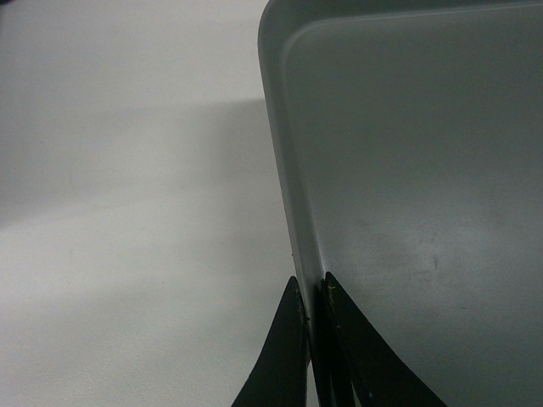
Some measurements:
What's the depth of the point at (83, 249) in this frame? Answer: Approximately 16.6 cm.
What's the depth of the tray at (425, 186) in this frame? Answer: Approximately 11.7 cm.
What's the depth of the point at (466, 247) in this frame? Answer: Approximately 11.0 cm.
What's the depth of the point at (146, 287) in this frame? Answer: Approximately 15.9 cm.
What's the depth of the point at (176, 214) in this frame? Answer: Approximately 17.5 cm.
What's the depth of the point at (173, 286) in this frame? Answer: Approximately 15.9 cm.
